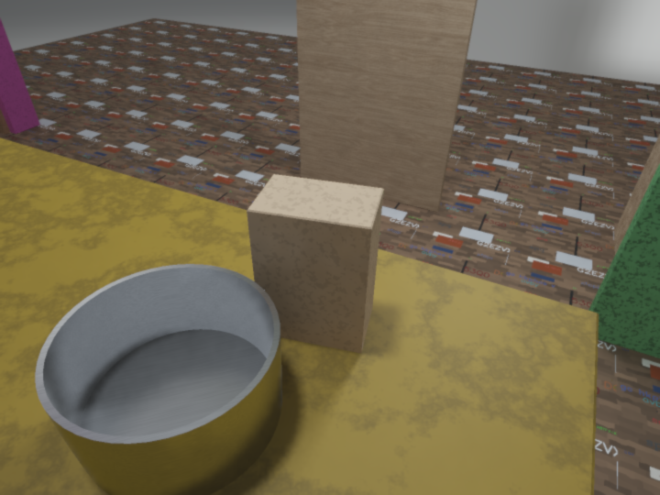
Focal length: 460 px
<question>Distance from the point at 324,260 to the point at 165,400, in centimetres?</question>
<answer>11.9</answer>
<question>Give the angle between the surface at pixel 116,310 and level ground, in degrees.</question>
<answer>89</answer>
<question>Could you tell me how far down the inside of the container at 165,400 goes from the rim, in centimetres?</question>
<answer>5.1</answer>
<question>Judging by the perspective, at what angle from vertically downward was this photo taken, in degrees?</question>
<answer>53</answer>
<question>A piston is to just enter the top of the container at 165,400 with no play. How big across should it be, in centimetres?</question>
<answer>10.9</answer>
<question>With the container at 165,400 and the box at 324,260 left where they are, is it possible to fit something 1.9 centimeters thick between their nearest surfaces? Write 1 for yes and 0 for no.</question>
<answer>0</answer>
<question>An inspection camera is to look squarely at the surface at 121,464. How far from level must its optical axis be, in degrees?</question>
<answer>1</answer>
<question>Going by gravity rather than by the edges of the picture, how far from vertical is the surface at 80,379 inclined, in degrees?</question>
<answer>2</answer>
